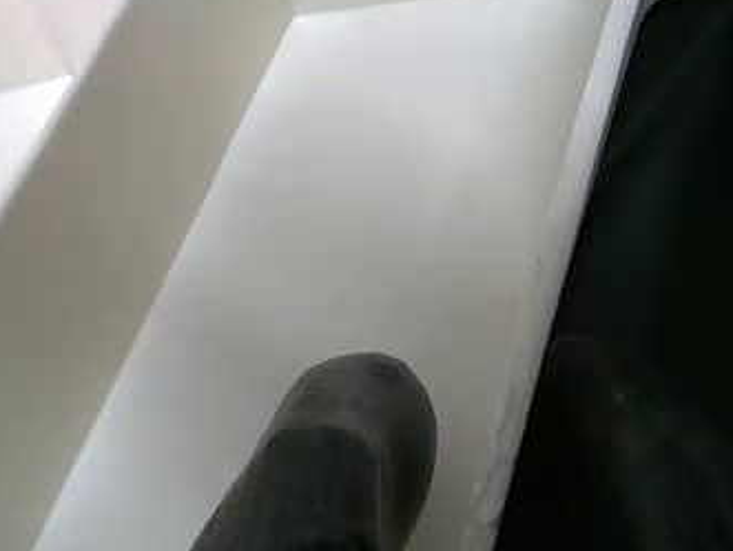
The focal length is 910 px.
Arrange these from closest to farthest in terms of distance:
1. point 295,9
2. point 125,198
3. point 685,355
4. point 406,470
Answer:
point 406,470
point 685,355
point 125,198
point 295,9

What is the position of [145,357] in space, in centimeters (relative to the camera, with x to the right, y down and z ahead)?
(-3.3, 1.2, 13.6)

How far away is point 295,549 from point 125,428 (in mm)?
74

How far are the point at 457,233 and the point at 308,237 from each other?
0.078ft

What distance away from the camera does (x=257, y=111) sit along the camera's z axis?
16.2 centimetres

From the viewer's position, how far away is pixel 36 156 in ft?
0.371

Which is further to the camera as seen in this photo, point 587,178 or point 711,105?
point 711,105

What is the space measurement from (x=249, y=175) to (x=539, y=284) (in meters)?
0.083

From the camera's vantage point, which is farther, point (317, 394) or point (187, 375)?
point (187, 375)

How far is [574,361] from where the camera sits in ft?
0.301

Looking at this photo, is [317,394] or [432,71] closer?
[317,394]

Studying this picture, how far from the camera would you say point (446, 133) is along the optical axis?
0.146 meters

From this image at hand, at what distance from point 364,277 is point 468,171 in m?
0.023

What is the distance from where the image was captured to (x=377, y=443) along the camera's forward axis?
0.072 metres

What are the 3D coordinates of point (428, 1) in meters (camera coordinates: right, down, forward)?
(0.011, -0.049, 0.164)

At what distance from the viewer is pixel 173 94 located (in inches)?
5.68

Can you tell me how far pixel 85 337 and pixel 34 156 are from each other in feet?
0.089

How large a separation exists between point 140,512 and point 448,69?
0.086 meters

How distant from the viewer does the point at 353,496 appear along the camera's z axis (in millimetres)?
65

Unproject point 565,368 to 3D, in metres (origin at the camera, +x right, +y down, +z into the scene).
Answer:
(0.020, 0.009, 0.090)

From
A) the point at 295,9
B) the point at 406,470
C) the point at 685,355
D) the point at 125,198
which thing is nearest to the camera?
the point at 406,470

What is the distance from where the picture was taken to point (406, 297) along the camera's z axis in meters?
0.134

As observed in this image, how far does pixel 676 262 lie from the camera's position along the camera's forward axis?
0.117 meters
